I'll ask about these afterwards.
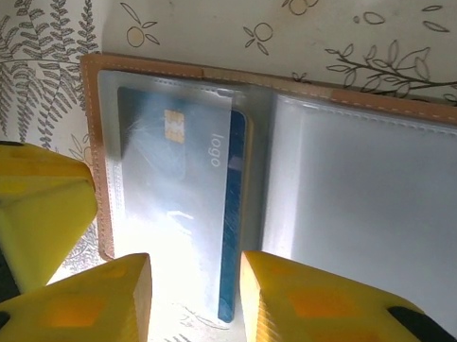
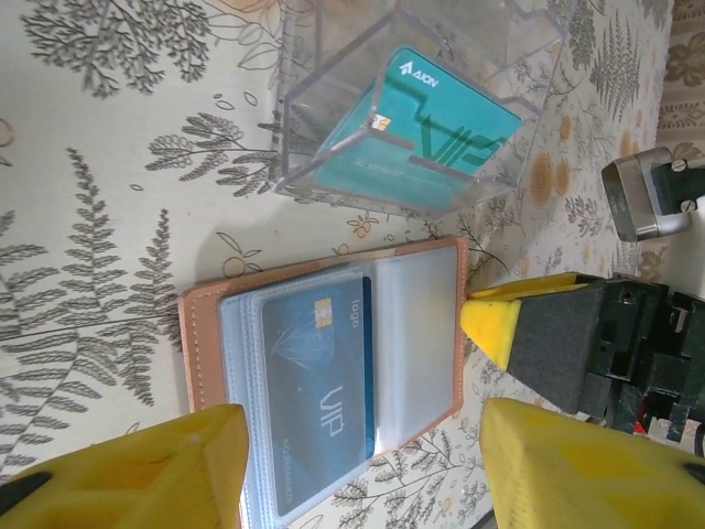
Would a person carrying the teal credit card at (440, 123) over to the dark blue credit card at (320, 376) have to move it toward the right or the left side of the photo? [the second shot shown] left
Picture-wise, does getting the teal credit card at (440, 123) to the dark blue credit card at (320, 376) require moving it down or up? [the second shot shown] down
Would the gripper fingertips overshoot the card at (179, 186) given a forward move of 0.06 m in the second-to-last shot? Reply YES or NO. YES
